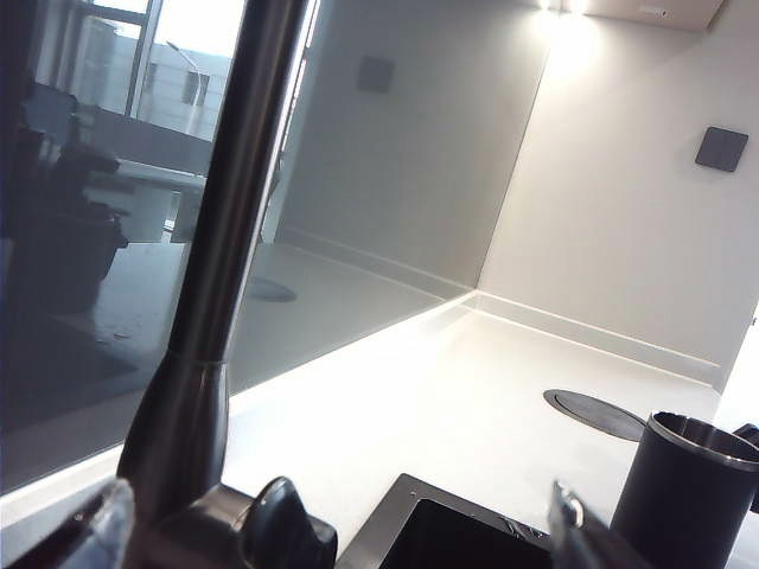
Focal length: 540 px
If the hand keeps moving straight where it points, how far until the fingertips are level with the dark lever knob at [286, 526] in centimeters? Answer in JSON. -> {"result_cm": 3.7}
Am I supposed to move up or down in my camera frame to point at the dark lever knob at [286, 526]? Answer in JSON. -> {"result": "down"}
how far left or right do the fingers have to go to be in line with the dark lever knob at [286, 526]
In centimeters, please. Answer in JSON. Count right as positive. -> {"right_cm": -2.1}
